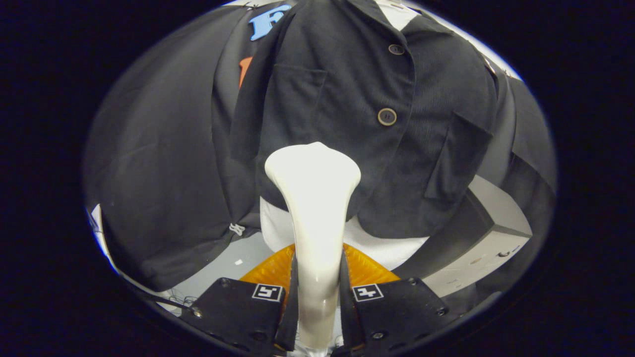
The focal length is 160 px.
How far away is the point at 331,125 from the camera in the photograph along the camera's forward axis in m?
0.187

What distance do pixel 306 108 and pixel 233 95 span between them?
0.684 metres

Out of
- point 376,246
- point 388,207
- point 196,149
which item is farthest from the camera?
point 196,149

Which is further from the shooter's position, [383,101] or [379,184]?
[379,184]

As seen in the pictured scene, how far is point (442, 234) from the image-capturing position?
8.90 inches

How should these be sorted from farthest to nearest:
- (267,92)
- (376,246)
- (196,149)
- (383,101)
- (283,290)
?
(196,149)
(376,246)
(267,92)
(383,101)
(283,290)

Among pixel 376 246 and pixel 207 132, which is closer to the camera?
pixel 376 246

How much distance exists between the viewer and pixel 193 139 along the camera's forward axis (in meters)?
0.532

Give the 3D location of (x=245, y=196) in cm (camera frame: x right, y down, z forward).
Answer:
(-52.2, 12.3, 100.3)

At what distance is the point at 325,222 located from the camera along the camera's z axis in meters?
0.115

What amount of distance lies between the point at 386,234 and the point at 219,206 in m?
0.943

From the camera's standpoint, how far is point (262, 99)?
20.2 centimetres

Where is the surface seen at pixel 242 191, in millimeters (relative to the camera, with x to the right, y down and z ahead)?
(-525, 81, 960)

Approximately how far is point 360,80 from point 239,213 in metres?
1.142

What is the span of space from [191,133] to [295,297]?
79.8 centimetres

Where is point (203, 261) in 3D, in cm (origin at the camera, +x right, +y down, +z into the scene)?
(-78.0, 61.3, 68.4)

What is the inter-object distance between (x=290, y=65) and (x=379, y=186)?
232 mm

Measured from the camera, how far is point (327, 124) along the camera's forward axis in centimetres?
18.7

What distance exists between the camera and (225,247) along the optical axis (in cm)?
86.1

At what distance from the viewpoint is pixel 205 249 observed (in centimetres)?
74.7

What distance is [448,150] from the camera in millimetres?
170

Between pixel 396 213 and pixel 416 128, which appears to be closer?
pixel 416 128

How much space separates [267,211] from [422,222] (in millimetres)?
282
